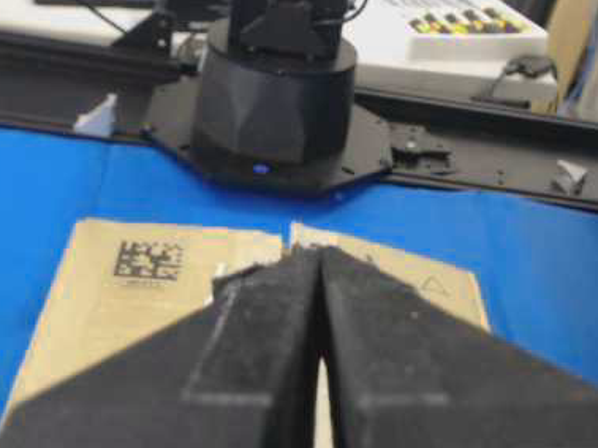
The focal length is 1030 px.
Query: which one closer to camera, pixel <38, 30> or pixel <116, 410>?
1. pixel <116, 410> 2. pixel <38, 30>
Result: 1.
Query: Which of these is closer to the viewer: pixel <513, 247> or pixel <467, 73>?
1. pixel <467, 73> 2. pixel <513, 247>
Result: 2.
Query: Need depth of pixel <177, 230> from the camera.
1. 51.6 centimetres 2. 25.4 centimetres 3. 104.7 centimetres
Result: 1.
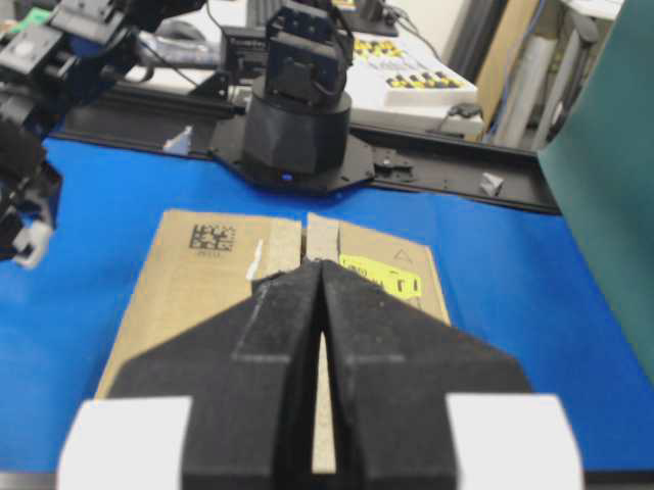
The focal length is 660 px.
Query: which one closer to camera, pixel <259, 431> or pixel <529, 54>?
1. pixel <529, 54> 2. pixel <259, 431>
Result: 2.
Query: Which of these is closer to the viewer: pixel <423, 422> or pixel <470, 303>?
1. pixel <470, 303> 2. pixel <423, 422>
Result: 2.
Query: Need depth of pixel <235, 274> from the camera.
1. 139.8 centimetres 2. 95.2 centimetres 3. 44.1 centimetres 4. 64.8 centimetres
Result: 3.
